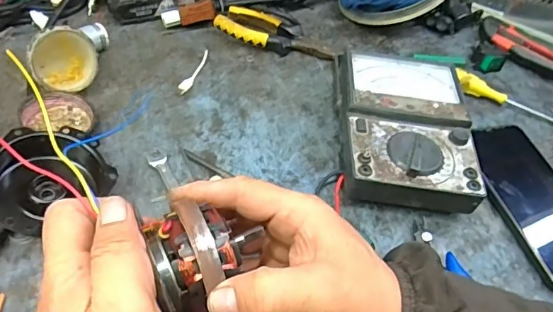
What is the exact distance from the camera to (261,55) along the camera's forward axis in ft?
1.750

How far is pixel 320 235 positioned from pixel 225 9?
1.194 feet

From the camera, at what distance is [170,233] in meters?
0.262

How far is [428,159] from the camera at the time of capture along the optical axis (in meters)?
0.404

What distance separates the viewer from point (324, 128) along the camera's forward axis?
47.6 cm

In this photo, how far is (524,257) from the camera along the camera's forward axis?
1.345 ft

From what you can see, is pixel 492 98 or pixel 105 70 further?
pixel 492 98

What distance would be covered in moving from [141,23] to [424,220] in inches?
14.77

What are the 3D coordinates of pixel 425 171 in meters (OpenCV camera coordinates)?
(0.120, 0.013, 0.396)

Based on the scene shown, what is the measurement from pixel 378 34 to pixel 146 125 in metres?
0.310

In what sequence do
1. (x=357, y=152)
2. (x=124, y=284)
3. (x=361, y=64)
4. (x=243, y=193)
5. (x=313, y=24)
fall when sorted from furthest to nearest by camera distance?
(x=313, y=24) → (x=361, y=64) → (x=357, y=152) → (x=243, y=193) → (x=124, y=284)

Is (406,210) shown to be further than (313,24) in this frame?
No

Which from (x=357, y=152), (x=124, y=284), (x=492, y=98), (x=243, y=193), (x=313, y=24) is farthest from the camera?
(x=313, y=24)

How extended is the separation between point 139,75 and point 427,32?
35.7 centimetres

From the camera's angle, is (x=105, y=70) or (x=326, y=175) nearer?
(x=326, y=175)

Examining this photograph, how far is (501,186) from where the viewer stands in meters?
0.445

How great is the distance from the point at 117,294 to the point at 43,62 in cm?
31.7

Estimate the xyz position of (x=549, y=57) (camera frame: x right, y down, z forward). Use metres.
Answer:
(0.314, -0.115, 0.575)

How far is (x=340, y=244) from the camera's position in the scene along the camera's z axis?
0.878 ft

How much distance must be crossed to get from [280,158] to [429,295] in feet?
0.679

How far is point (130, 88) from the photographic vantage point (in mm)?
474

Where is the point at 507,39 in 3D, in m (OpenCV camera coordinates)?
(0.273, -0.139, 0.585)

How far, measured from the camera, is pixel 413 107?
43.7 centimetres
